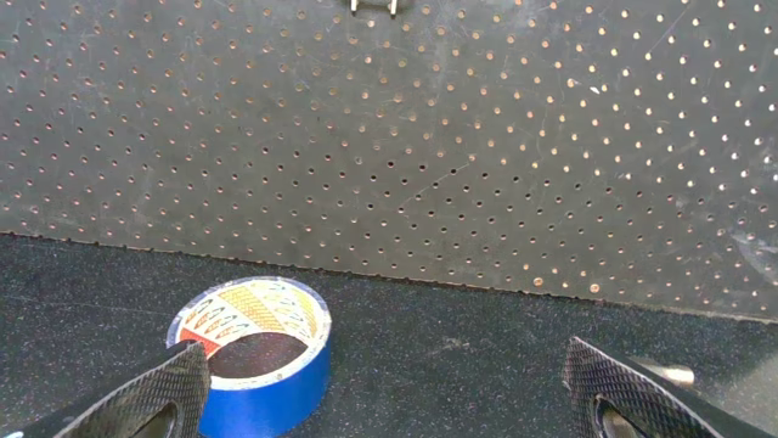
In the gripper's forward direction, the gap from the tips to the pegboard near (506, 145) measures 23.6 cm.
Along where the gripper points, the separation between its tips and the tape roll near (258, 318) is 14.2 cm.
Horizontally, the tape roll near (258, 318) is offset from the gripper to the left.
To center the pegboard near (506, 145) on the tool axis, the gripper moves 9.0 cm to the right and 2.2 cm down.
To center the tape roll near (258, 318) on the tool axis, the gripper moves 9.4 cm to the left and 12.0 cm down.
